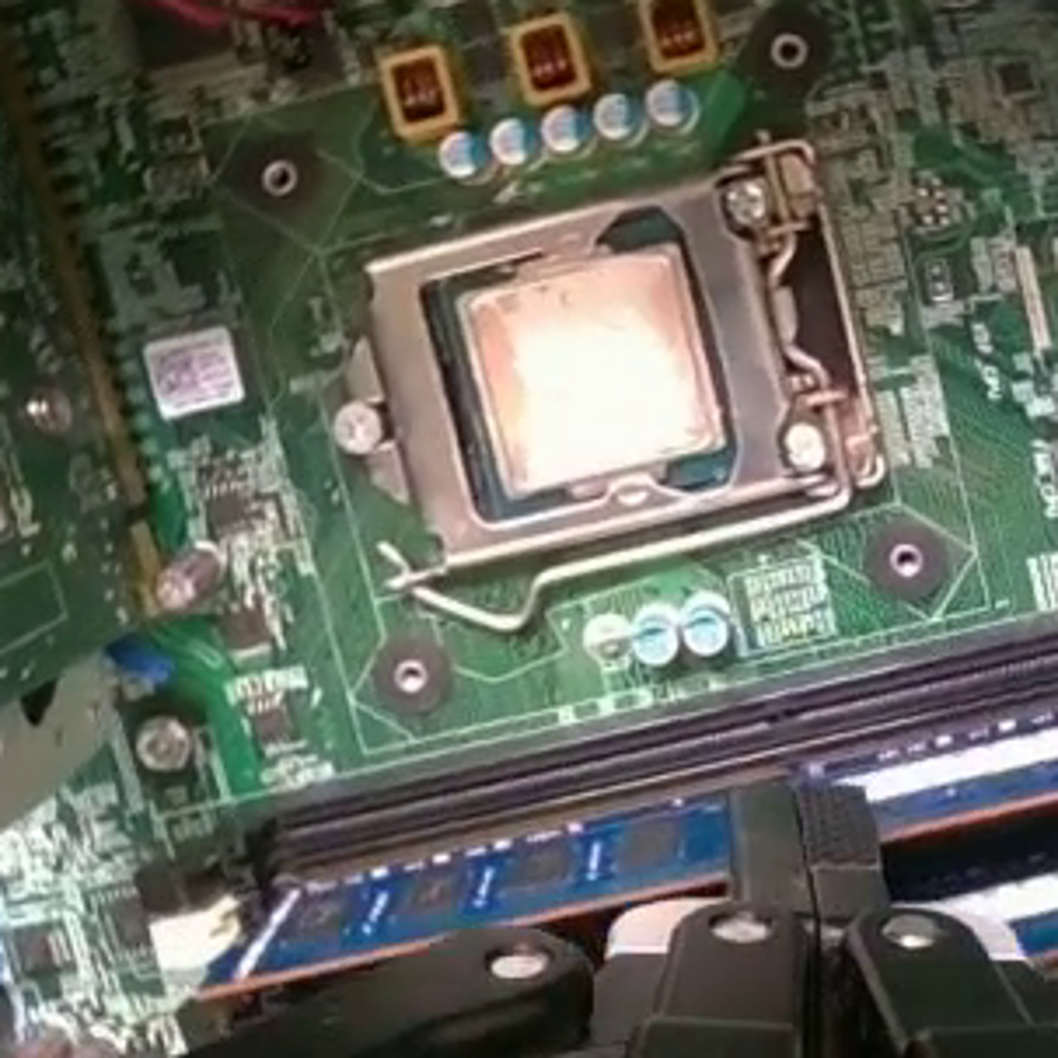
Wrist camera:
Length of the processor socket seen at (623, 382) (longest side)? It comes to about 2.9 in.
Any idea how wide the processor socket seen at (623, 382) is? Just about 2.0 in.
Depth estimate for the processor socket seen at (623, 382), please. It's 7.7 in away.
